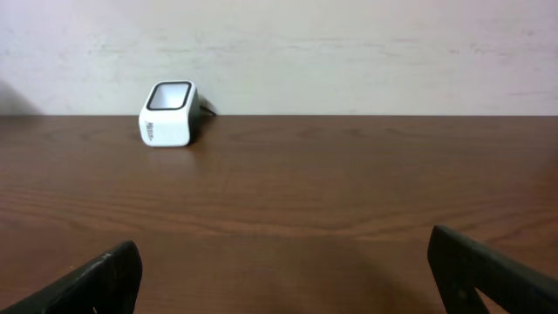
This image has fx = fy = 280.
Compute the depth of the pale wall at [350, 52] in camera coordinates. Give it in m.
0.532 metres
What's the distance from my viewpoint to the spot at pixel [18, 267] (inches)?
11.5 inches
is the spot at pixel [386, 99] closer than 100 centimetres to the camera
yes
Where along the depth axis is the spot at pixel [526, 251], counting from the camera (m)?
0.287 metres
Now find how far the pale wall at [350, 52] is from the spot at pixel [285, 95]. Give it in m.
0.149 metres
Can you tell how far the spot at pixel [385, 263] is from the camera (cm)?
28.1 centimetres
